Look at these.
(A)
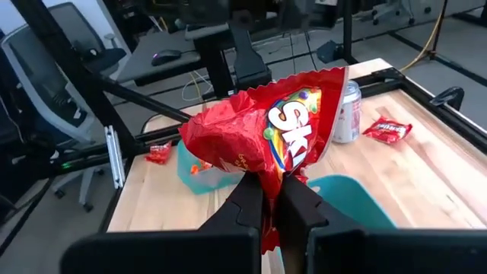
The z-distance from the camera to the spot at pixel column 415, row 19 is 295 cm.
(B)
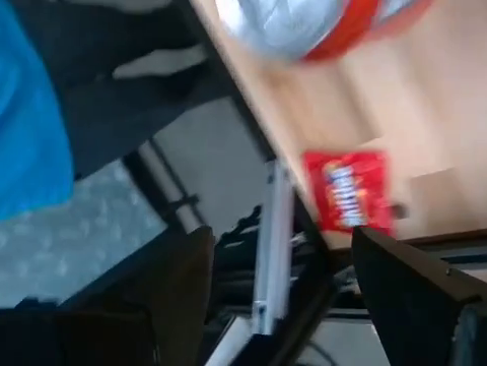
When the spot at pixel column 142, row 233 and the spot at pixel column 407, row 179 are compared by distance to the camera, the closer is the spot at pixel column 407, row 179.
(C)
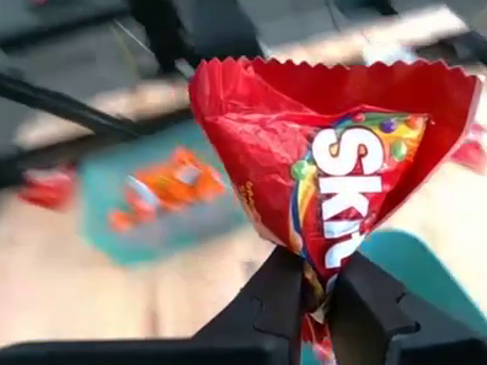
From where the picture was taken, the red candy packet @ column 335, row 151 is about 9 cm away.
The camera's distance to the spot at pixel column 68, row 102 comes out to 53 cm.
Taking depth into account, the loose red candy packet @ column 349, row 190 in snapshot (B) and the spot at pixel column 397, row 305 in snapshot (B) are 21 cm apart.
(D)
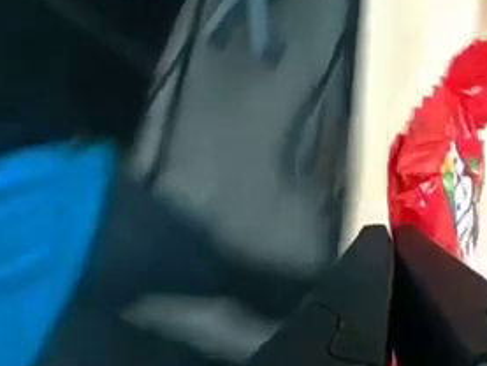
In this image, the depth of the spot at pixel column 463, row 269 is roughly 8 cm.
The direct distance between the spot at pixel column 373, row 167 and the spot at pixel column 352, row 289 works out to 34 cm.
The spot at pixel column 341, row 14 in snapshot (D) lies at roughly 52 cm from the camera.
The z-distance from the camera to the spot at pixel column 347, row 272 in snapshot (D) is 8 cm.
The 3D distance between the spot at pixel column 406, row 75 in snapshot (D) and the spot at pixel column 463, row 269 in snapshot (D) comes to 37 cm.
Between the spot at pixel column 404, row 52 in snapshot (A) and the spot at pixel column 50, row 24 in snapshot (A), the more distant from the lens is the spot at pixel column 404, row 52 in snapshot (A).
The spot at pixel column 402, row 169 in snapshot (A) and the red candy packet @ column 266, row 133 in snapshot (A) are 45 cm apart.
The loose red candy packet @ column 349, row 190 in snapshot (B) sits 27 cm from the camera.
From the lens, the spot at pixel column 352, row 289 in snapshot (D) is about 8 cm away.
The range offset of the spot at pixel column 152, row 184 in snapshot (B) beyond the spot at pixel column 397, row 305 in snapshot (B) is 174 cm.
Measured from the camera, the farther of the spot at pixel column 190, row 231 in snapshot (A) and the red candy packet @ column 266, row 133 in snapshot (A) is the red candy packet @ column 266, row 133 in snapshot (A).
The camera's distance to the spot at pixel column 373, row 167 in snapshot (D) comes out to 41 cm.
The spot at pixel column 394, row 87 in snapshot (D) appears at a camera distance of 43 cm.
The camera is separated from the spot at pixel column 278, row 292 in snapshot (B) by 28 cm.
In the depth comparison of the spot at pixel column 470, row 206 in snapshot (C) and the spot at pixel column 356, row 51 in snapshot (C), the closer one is the spot at pixel column 470, row 206 in snapshot (C).
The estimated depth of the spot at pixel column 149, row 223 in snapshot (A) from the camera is 48 cm.
